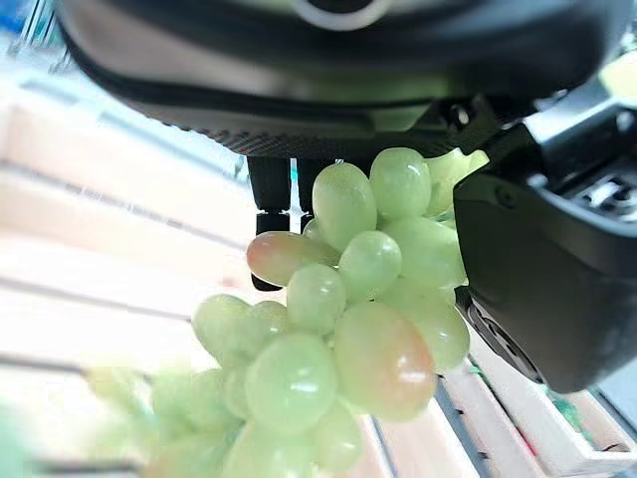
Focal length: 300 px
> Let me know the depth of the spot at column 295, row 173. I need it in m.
0.133 metres.
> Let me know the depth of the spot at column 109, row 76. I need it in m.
0.050 metres.
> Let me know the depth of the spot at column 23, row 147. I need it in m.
0.243 metres.
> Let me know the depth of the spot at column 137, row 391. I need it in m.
0.219 metres.
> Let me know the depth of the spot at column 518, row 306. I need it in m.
0.075 metres.
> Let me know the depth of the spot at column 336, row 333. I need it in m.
0.078 metres.
